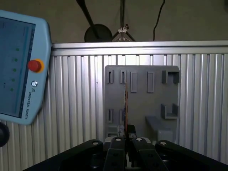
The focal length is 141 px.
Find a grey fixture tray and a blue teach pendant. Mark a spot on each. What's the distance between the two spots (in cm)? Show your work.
Grey fixture tray: at (149, 103), depth ≈ 39.9 cm
Blue teach pendant: at (17, 71), depth ≈ 38.1 cm
Offset across the image ≈ 37.4 cm
Depth offset = 39.9 - 38.1 = 1.8 cm
Straight-line distance = sqrt(offset across the image^2 + depth offset^2) = sqrt(37.4^2 + 1.8^2) = 37.4 cm
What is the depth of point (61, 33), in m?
1.27
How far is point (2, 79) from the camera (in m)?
0.39
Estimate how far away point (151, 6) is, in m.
1.21
